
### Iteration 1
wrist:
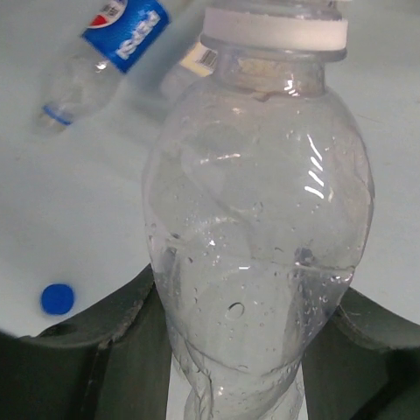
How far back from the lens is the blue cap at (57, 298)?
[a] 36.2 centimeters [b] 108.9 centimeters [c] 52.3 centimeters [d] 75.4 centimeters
a

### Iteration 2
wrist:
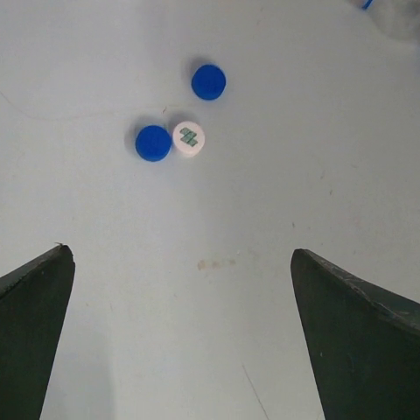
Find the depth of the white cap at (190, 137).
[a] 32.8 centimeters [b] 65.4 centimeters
a
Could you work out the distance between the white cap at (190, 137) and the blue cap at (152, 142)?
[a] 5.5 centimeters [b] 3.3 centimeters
b
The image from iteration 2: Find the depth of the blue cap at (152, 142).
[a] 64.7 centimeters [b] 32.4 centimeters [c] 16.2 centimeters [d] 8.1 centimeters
b
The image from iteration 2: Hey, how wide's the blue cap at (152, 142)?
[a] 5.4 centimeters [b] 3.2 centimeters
b
